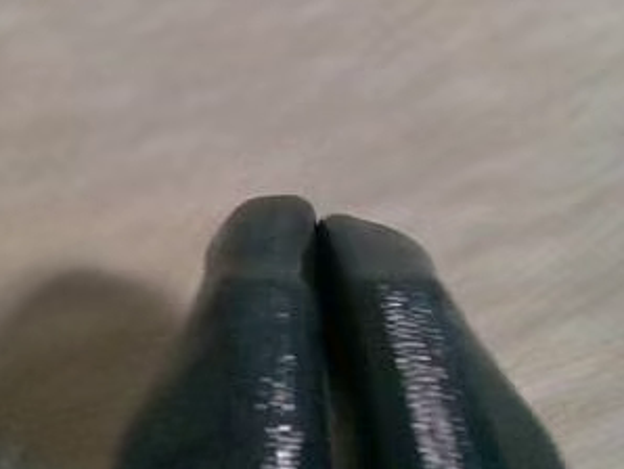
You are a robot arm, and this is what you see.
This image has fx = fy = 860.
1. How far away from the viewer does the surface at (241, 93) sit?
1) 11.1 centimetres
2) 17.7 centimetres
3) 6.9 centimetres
2
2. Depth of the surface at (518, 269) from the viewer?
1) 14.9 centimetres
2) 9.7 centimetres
1
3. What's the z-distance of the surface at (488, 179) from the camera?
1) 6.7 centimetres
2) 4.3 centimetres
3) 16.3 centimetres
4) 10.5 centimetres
3
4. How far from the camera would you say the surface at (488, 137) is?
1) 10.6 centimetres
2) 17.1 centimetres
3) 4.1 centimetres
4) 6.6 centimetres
2
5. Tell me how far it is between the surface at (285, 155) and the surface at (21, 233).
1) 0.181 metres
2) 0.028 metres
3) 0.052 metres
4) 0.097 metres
3
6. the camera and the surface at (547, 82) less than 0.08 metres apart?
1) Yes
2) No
2
